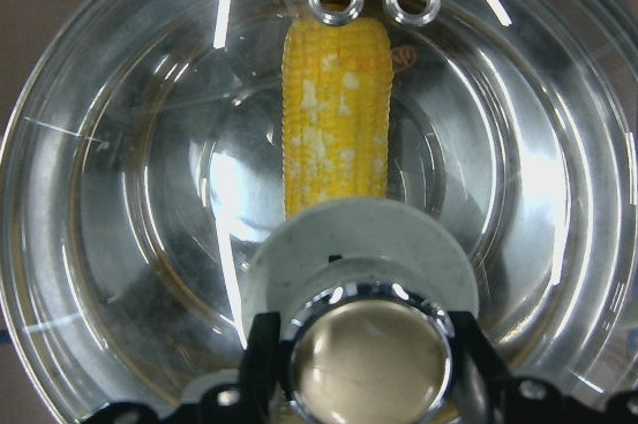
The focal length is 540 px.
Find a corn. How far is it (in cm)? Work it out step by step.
Pixel: (337, 67)
Endpoints: (283, 117), (388, 117)
Size in the image = 388 - 283 = 105 px
True size ≈ 4.7 cm
Distance = focal length · true size / size in the image = 540 · 4.7 / 105 = 24.2 cm
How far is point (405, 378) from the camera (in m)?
0.132
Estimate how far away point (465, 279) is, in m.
0.153
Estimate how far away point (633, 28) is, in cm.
17.5
